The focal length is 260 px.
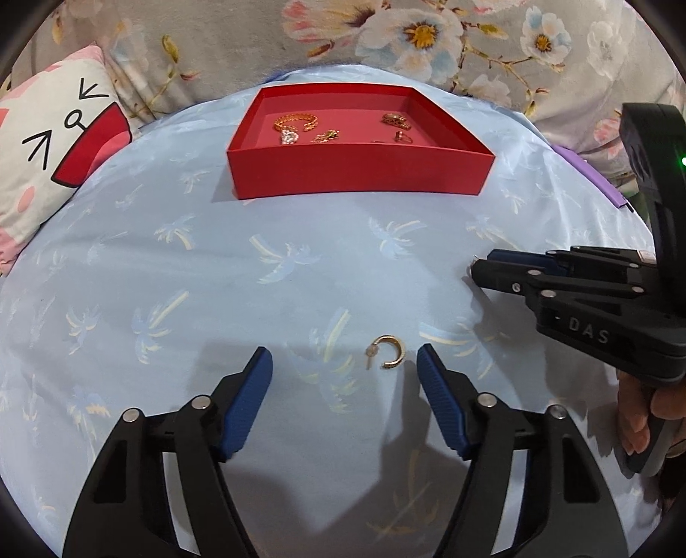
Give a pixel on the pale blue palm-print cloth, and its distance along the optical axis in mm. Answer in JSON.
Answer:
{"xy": [299, 266], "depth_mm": 164}

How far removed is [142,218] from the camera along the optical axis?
19.5 centimetres

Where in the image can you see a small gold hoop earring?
(388, 352)

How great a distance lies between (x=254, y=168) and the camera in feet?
0.62

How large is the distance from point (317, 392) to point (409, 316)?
6.6 cm

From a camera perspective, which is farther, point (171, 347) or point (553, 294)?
point (171, 347)

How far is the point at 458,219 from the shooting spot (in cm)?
20.8

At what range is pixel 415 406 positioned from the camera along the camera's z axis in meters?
0.11

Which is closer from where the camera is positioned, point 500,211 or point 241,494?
point 241,494

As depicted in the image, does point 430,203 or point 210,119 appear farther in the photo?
point 210,119

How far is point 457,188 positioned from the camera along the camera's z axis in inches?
9.12

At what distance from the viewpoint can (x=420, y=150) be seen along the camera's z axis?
0.19m

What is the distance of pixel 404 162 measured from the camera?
20.3cm

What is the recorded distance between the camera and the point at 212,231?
183 mm

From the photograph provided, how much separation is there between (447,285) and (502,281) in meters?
0.04

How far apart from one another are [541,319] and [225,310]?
16.2 cm

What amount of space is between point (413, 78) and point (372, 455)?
60.4 cm

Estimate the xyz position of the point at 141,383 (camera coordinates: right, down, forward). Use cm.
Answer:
(-11.0, 5.7, 10.4)

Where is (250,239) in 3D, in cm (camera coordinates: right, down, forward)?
(-6.6, -2.8, 17.9)
